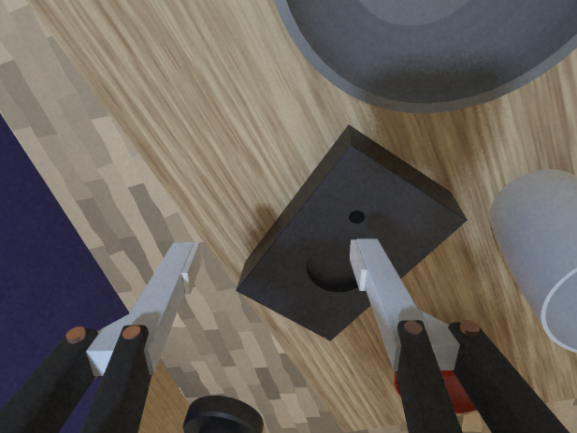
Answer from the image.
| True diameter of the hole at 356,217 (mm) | 10 |
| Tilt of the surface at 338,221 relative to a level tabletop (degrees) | 0 |
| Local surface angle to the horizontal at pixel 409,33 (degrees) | 40 |
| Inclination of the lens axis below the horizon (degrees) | 57 |
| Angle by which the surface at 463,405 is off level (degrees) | 76 |
